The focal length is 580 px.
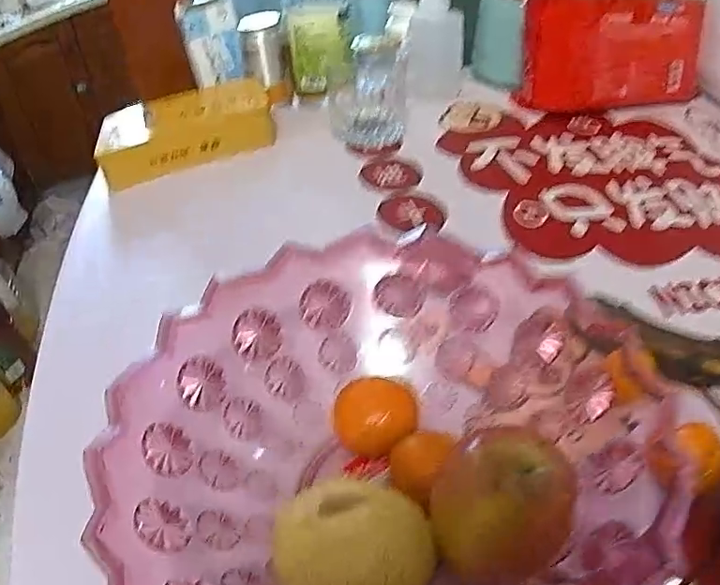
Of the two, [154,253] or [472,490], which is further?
[154,253]

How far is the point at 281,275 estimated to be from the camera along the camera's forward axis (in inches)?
13.06

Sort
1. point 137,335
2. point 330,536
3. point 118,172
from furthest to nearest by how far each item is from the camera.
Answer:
point 118,172 > point 137,335 > point 330,536

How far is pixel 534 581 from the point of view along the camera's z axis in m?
0.222

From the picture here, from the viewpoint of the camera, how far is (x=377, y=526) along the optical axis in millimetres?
207

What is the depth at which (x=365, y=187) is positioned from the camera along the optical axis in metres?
0.510

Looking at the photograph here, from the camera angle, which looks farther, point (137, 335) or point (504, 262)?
point (137, 335)

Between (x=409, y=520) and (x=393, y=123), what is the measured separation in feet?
1.464

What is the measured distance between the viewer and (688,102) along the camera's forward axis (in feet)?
2.227

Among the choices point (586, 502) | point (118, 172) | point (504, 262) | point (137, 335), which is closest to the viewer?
point (586, 502)

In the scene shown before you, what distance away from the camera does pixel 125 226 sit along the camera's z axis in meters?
0.508

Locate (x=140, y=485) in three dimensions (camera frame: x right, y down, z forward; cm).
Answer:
(-10.5, 8.6, 24.7)

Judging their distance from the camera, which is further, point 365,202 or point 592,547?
point 365,202

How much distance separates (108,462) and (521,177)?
420mm

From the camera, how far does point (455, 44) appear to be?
0.619 meters

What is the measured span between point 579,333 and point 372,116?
35.3cm

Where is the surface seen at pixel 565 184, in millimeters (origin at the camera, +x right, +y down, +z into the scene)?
(185, -107, 505)

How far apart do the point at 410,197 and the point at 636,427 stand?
30.2cm

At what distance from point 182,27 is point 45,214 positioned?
5.369 feet

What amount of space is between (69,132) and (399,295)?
2034mm

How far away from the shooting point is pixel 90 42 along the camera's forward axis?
1.749m

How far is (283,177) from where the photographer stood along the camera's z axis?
1.760ft

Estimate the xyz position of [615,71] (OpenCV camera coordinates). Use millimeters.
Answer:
(285, -275, 596)
